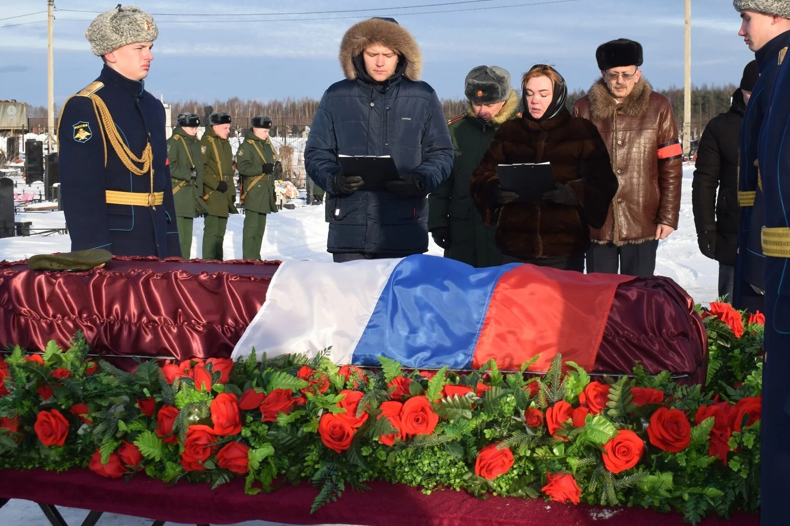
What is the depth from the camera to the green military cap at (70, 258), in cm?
323.4
